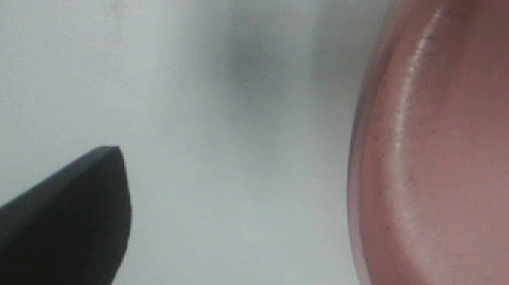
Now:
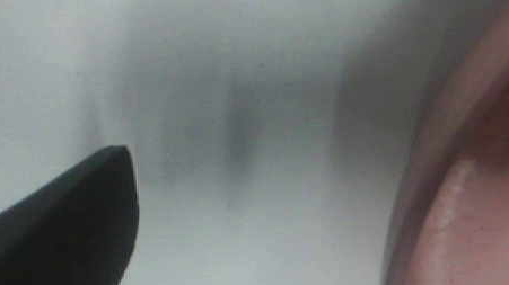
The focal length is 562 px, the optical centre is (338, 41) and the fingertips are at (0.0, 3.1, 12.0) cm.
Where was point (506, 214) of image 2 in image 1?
[451, 119]
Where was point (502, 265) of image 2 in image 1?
[452, 164]
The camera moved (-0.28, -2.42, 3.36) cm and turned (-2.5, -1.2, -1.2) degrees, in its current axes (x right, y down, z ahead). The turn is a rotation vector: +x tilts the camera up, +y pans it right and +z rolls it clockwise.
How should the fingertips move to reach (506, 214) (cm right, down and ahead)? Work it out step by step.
Same point in image 1: (451, 119)
Lens distortion: small
Corrected for the turn = (451, 119) rotated by (2.5, 1.2, 1.2) degrees = (461, 97)
Shift in y = 97 - 214 = -117 px
Pixels from centre = 97 - 41 = 56 px
Depth = (focal length × move down - pixels from centre × move ahead) / shift = (562 × (-2.42) - 56 × 3.36) / (-117) = (-1360.04 - 188.16) / (-117) = -1548.2 / (-117) = 13.2 cm
Right of the camera = (x - centre x) × depth / focal length = (506 - 338) × 13.2 / 562 = 3.9 cm
Down from the camera = (y - centre y) × depth / focal length = (214 - 41) × 13.2 / 562 = 4.1 cm
From the fingertips = (right, down, depth) - fingertips = (3.9, 4.1, 13.2) - (0.0, 3.1, 12.0) = (3.9, 1.0, 1.2) cm
If I closed now, would that point be between the fingertips? maybe
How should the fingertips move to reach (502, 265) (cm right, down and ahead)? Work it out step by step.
Same point in image 1: (452, 164)
Lens distortion: small
Corrected for the turn = (452, 164) rotated by (2.5, 1.2, 1.2) degrees = (461, 141)
Shift in y = 141 - 265 = -124 px
Pixels from centre = 141 - 41 = 100 px
Depth = (focal length × move down - pixels from centre × move ahead) / shift = (562 × (-2.42) - 100 × 3.36) / (-124) = (-1360.04 - 336) / (-124) = -1696.04 / (-124) = 13.7 cm
Right of the camera = (x - centre x) × depth / focal length = (502 - 338) × 13.7 / 562 = 4.0 cm
Down from the camera = (y - centre y) × depth / focal length = (265 - 41) × 13.7 / 562 = 5.5 cm
From the fingertips = (right, down, depth) - fingertips = (4.0, 5.5, 13.7) - (0.0, 3.1, 12.0) = (4.0, 2.4, 1.7) cm
If I closed now, would that point be between the fingertips? no
